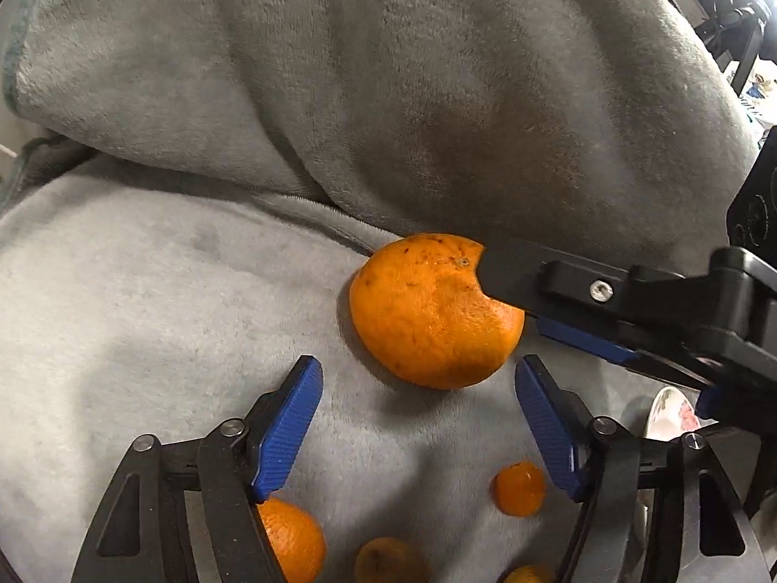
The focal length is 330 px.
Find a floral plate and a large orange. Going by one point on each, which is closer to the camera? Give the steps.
Floral plate: pixel (672, 411), depth ~ 21.3 cm
Large orange: pixel (433, 314), depth ~ 11.6 cm
Compare the depths: 11.6 < 21.3
Closer: large orange
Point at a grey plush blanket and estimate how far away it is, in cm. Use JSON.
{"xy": [156, 292], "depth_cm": 10.5}
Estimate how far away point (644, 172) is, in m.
0.126
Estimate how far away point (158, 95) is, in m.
0.092
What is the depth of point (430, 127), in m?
0.126
